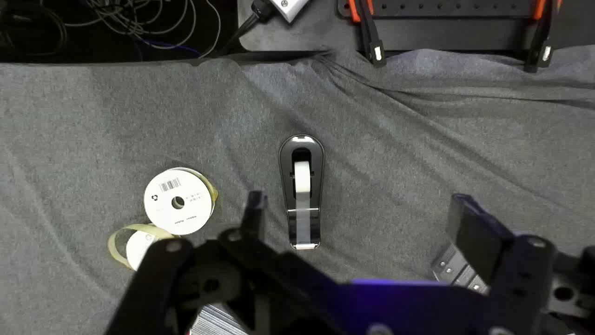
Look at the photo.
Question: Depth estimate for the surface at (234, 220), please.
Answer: The distance between the camera and the surface at (234, 220) comes out to 53.0 centimetres.

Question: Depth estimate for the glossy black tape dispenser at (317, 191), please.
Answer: Measured from the camera, the glossy black tape dispenser at (317, 191) is 47.2 centimetres away.

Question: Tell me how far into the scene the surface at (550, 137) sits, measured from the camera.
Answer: Looking through the camera, the surface at (550, 137) is about 50.8 centimetres away.

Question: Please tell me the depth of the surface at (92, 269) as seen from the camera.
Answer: The distance between the lens and the surface at (92, 269) is 54.3 centimetres.

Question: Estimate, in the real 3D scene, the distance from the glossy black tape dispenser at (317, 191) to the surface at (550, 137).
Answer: Measured point to point, the glossy black tape dispenser at (317, 191) and the surface at (550, 137) are 35.9 centimetres apart.

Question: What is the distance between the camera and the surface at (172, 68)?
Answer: From the viewpoint of this photo, the surface at (172, 68) is 48.9 centimetres away.

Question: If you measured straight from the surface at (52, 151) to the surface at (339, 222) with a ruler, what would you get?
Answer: The distance separating the surface at (52, 151) and the surface at (339, 222) is roughly 44.6 centimetres.

